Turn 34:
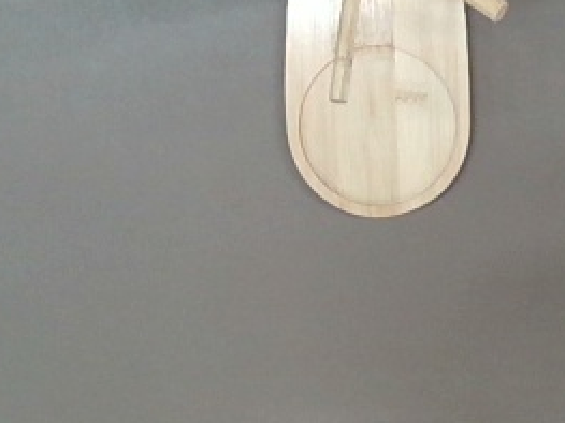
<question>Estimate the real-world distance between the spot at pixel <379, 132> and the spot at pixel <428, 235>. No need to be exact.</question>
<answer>4 inches</answer>
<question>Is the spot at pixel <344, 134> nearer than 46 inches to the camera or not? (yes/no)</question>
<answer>yes</answer>
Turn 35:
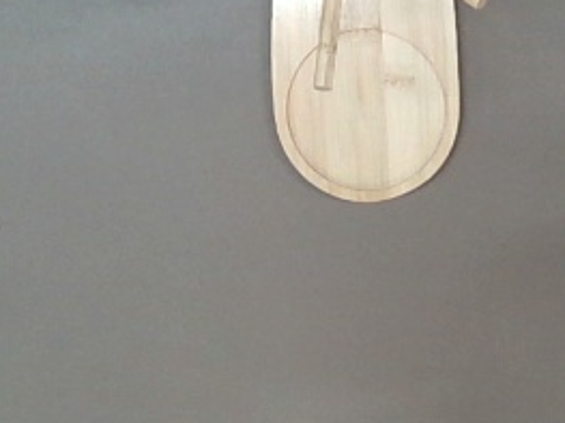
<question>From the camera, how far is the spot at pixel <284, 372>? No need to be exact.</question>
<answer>27 inches</answer>
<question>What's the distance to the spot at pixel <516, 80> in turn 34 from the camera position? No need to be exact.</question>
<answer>24 inches</answer>
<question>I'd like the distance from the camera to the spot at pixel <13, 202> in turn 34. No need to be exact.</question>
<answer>27 inches</answer>
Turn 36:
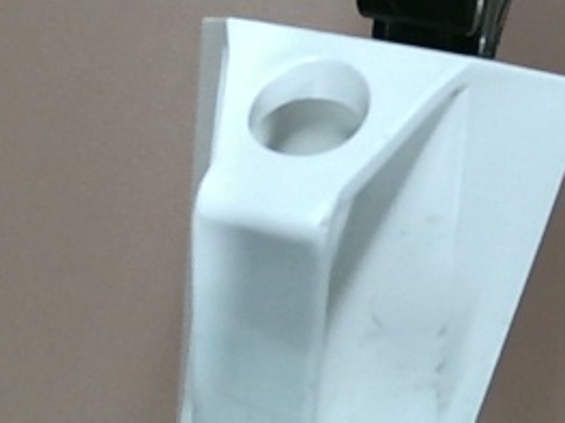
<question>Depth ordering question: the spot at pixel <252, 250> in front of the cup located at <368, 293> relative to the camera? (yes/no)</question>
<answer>yes</answer>
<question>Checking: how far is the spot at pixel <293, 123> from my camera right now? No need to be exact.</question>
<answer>7 inches</answer>
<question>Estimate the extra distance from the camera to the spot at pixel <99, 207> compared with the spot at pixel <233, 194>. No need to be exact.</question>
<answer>16 inches</answer>
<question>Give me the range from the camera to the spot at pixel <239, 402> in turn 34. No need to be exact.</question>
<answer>27 inches</answer>
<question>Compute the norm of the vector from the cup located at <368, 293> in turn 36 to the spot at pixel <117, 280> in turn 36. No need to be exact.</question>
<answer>15 inches</answer>
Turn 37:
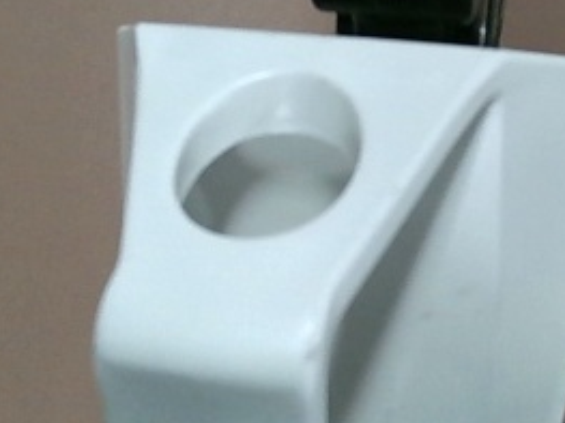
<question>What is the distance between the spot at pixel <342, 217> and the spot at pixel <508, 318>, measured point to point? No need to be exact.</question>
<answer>2 inches</answer>
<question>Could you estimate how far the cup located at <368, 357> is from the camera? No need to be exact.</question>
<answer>5 inches</answer>
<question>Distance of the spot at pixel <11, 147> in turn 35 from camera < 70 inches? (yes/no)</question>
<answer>yes</answer>
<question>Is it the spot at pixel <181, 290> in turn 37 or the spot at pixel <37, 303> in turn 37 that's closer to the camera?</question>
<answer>the spot at pixel <181, 290> in turn 37</answer>
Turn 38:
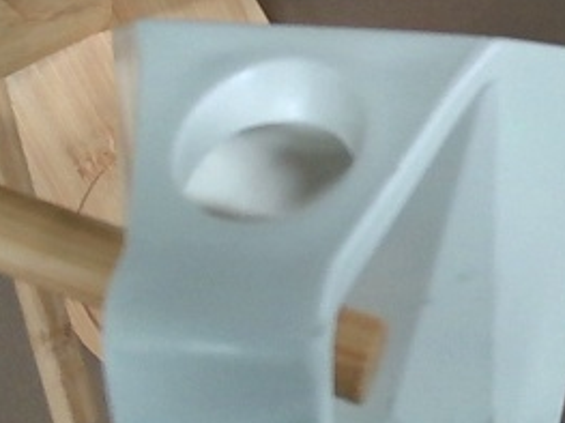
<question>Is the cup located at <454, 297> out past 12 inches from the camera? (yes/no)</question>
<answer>no</answer>
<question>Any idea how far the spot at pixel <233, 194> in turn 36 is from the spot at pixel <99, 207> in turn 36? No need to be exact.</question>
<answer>16 inches</answer>
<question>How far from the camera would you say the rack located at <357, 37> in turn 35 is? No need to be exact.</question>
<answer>24 inches</answer>
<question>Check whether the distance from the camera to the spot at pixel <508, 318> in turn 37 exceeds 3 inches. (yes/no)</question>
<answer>yes</answer>
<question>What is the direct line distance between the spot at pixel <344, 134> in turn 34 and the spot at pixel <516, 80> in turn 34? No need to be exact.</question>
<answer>5 inches</answer>
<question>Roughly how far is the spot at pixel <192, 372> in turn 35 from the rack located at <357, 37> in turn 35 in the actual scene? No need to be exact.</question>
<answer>12 inches</answer>
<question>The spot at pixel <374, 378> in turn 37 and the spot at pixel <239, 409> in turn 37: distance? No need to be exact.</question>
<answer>2 inches</answer>
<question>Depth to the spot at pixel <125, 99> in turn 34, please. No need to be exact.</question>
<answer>26 inches</answer>
